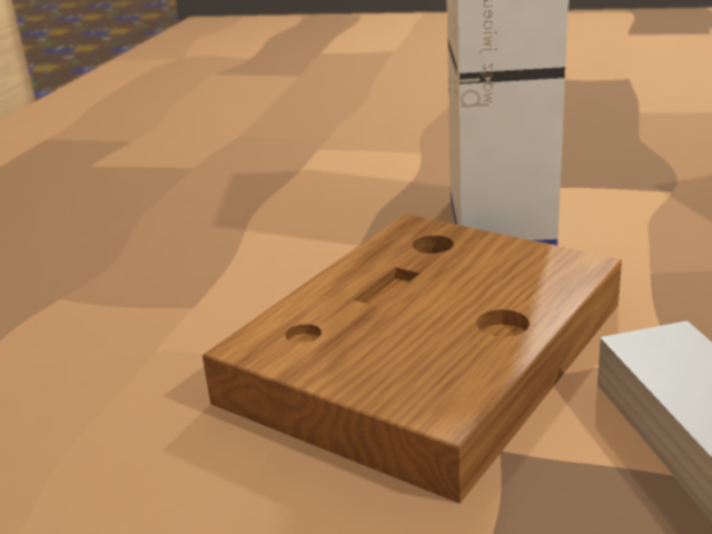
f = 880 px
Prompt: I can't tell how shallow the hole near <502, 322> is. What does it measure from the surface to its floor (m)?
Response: About 0.005 metres

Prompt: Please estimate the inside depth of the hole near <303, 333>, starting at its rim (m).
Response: About 0.004 metres

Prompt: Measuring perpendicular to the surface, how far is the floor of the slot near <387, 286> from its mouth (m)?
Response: About 0.004 metres

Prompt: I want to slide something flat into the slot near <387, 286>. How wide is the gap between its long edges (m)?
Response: About 0.010 metres

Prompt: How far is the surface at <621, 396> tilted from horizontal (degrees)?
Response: About 90 deg

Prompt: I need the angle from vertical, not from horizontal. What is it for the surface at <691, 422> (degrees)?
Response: About 90 deg

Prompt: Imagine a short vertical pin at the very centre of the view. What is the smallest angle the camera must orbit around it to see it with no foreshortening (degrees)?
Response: About 27 deg

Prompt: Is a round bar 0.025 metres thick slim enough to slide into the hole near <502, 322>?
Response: No

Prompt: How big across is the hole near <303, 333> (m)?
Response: About 0.011 metres

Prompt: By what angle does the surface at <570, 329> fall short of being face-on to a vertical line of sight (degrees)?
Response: About 89 deg

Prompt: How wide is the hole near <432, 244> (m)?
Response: About 0.015 metres

